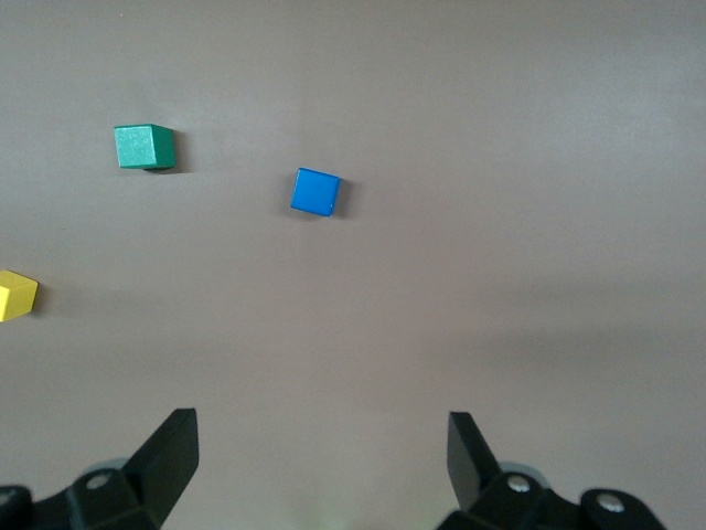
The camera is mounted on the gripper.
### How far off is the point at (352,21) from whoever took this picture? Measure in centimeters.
Maybe 52.4 cm.

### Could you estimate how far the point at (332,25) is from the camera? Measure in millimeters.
Roughly 526 mm from the viewpoint.

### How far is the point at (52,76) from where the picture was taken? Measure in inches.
Estimated at 21.8 in.

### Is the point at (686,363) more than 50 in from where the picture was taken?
No

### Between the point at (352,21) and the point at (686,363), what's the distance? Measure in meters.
~0.632 m

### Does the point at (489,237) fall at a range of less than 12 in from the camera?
No

